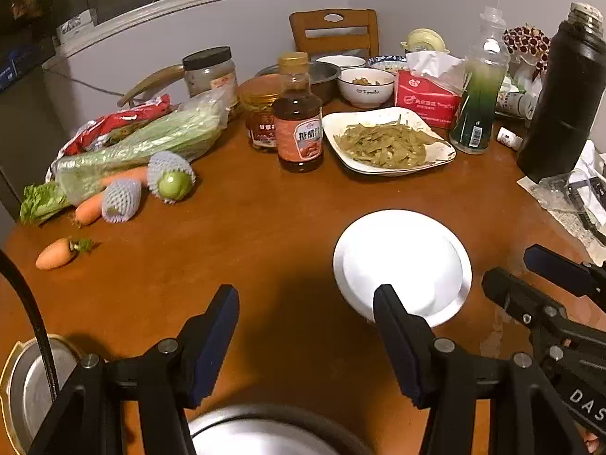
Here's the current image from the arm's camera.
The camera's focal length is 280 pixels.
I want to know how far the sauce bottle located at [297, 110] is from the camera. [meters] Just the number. 0.310
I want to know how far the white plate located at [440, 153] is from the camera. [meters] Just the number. 0.341
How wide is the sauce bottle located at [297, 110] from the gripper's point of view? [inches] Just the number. 2.3
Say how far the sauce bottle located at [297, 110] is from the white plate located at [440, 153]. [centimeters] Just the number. 19.5
